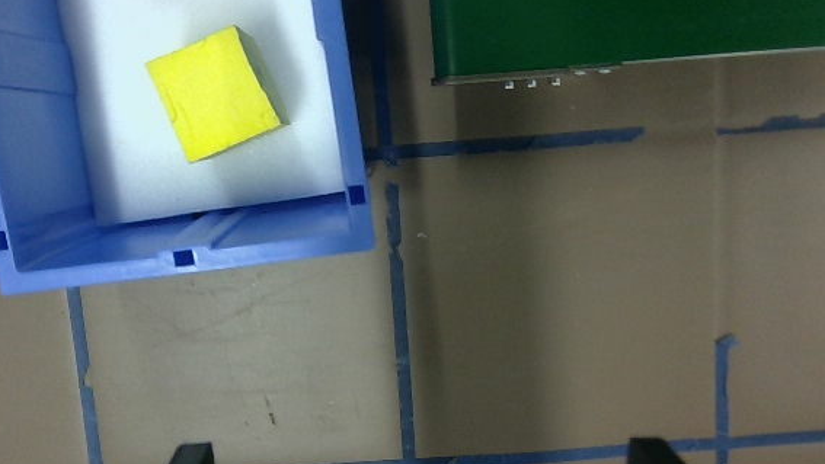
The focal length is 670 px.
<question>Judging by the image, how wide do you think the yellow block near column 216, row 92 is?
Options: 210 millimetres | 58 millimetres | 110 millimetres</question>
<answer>58 millimetres</answer>
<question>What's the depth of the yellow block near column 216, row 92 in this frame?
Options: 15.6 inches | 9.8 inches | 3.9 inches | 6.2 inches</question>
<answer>15.6 inches</answer>
